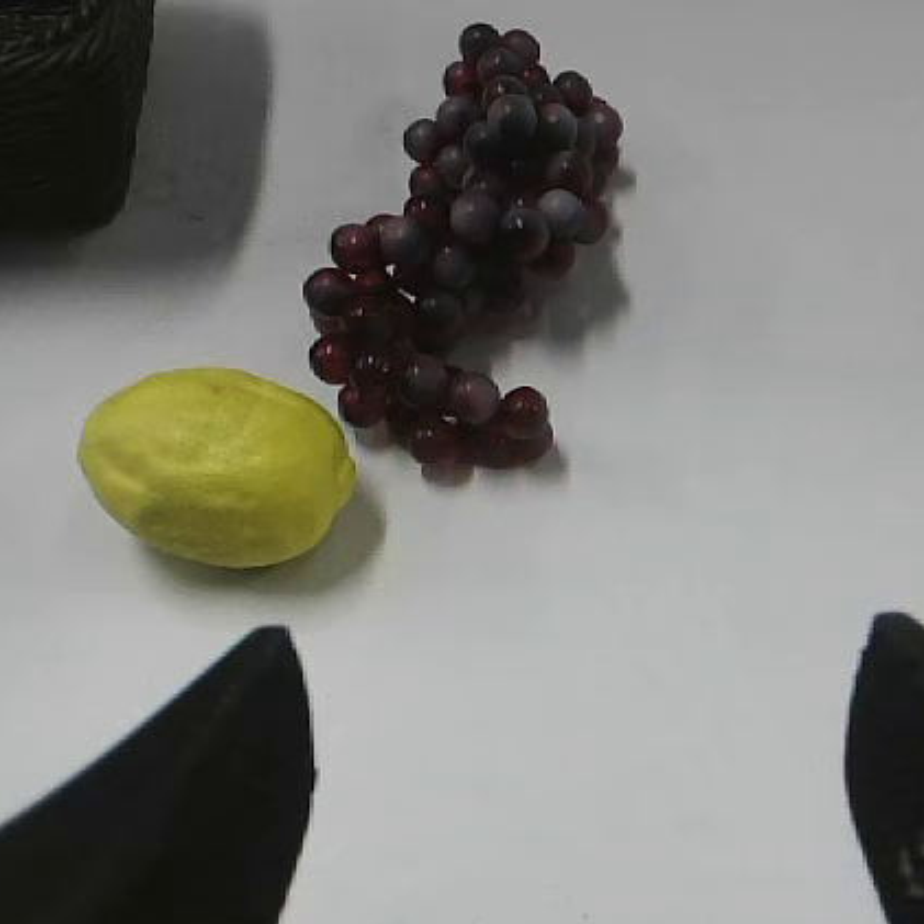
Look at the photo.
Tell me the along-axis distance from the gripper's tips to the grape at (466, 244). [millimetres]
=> That'd be 303 mm.
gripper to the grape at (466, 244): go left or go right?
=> Left!
